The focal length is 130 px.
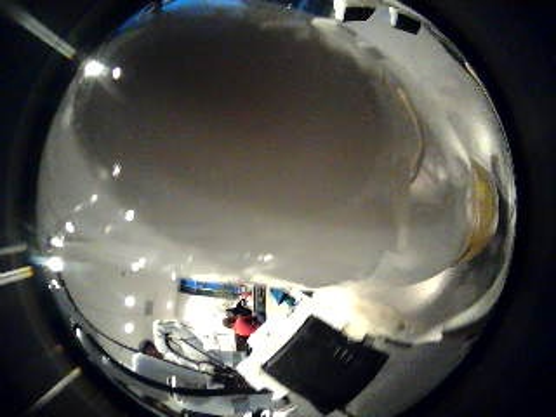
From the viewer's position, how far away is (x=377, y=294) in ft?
0.470

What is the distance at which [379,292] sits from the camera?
14.2cm
